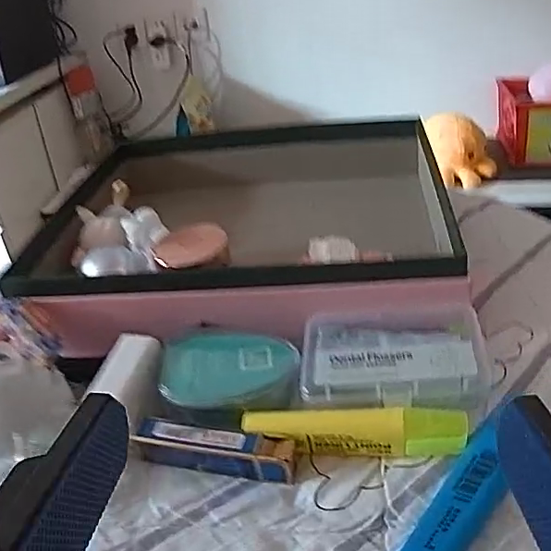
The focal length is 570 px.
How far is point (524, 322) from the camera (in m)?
0.320
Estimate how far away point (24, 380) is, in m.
0.260
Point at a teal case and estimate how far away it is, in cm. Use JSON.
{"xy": [228, 367], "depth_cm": 27.9}
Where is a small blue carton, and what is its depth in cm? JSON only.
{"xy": [214, 447], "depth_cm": 24.8}
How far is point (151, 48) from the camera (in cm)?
139.3
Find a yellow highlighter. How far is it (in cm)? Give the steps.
Position in the image: (358, 429)
Opposite edges: (244, 432), (471, 432)
Span in the image = 471 − 244 = 227 px
Physical span ≈ 10.3 cm
Distance = focal length × physical span / span in the image = 570 × 10.3 / 227 = 25.9 cm
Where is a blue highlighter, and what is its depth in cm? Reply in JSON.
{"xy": [459, 501], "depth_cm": 21.1}
